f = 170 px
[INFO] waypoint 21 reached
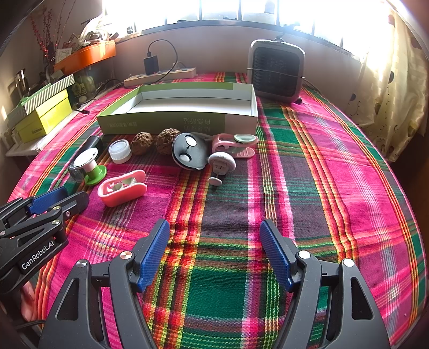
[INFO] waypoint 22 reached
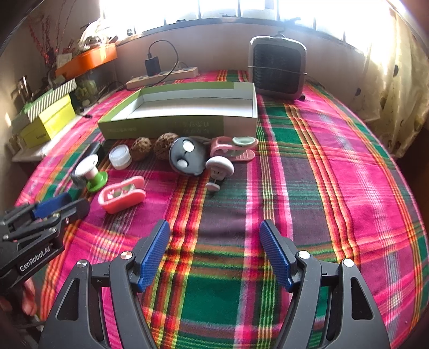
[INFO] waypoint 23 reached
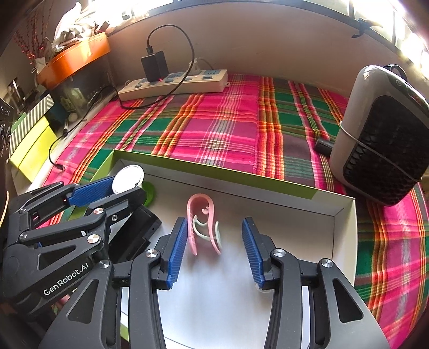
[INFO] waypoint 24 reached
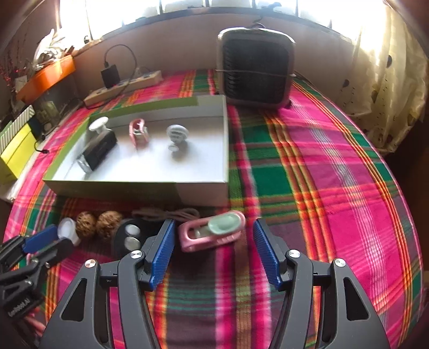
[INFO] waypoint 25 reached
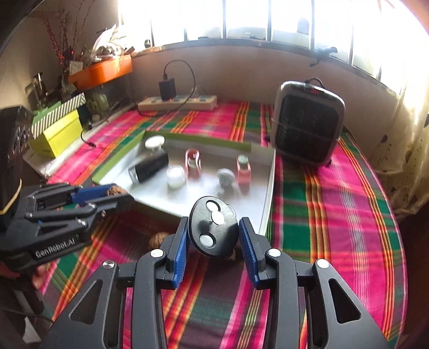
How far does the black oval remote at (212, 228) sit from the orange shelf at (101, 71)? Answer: 580 mm
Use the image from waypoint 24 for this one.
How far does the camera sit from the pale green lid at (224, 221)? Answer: 114 mm
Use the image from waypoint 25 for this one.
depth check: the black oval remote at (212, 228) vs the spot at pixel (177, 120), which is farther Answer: The spot at pixel (177, 120)
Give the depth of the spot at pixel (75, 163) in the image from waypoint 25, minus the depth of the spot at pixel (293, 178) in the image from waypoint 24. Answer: 137 mm
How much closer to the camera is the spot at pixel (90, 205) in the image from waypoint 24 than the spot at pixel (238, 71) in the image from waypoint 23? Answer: 187 mm
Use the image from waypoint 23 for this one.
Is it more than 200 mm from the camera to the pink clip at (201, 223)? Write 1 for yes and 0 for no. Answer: 0
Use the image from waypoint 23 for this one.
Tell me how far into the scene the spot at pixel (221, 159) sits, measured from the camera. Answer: 178 mm
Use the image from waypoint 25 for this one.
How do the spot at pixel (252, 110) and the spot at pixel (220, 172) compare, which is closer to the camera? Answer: The spot at pixel (220, 172)
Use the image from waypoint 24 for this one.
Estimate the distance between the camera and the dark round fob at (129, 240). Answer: 99 mm
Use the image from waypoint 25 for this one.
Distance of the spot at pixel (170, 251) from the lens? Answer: 80 mm
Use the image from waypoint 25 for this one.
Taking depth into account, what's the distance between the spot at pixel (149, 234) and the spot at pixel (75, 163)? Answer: 299 mm
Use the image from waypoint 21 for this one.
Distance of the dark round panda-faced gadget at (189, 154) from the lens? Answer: 158 mm
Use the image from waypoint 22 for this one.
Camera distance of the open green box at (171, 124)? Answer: 192 mm
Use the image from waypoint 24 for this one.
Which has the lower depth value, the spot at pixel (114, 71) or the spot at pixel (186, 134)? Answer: The spot at pixel (186, 134)
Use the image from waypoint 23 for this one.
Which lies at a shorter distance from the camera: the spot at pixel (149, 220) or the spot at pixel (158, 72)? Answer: The spot at pixel (149, 220)
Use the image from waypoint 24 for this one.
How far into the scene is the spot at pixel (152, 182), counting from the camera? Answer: 116 mm
